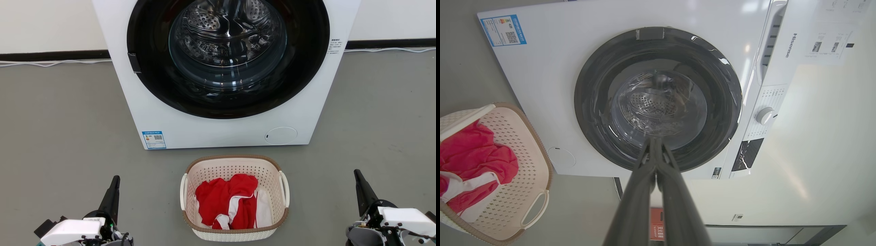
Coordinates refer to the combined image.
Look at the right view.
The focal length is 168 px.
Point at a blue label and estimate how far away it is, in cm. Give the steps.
Pixel: (503, 30)
Endpoints: (501, 16), (504, 45)
Size in pixels = sqrt((504 - 501)^2 + (45 - 16)^2) = 29 px
Actual size: about 7.4 cm
Depth = focal length * actual size / size in pixels = 168 * 7.4 / 29 = 42.9 cm
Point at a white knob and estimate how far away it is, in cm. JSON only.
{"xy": [765, 116], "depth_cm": 55.8}
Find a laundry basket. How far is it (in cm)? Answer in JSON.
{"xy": [525, 154], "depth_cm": 49.6}
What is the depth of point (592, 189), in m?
1.164
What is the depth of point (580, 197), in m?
1.000
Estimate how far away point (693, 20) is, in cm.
40.7
